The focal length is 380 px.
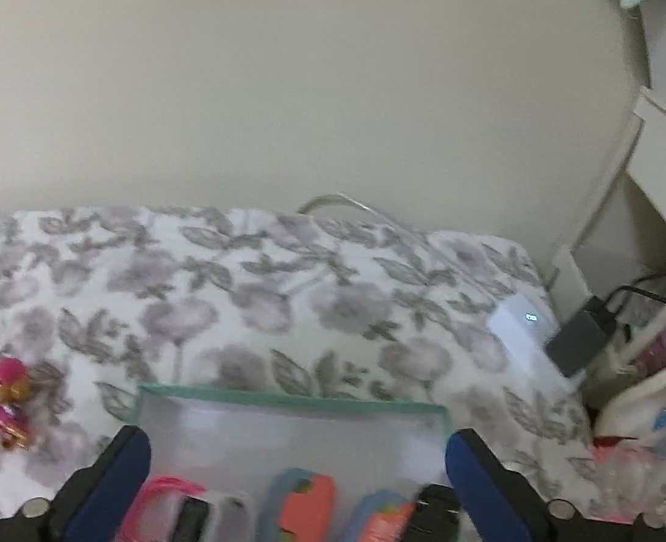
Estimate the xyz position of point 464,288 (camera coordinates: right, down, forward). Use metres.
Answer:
(0.144, 0.016, 0.393)

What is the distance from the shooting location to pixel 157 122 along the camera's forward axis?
0.372 meters

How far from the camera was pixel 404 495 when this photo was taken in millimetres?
233

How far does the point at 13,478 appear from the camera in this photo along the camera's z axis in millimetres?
179

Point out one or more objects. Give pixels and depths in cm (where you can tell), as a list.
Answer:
- pup (5,402): 20.4 cm
- green-rimmed box (287,402): 25.2 cm
- black toy car (425,539): 18.3 cm
- white adapter (525,329): 32.8 cm
- pink band (154,505)

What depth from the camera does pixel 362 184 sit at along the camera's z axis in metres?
0.445

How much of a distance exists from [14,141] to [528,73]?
0.641 metres

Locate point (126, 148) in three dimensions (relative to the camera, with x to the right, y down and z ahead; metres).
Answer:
(-0.243, -0.156, 0.388)

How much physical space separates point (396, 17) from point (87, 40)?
1.063ft

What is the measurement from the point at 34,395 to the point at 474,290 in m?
0.449

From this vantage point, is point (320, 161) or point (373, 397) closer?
point (373, 397)

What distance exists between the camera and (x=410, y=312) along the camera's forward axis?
0.357 m

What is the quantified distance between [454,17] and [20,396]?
0.531m

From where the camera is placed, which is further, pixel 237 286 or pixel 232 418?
pixel 237 286

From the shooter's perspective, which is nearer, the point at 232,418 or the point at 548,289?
the point at 232,418

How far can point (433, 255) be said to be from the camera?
0.421m

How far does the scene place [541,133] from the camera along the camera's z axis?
38.9 cm

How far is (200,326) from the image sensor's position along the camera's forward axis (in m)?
0.311
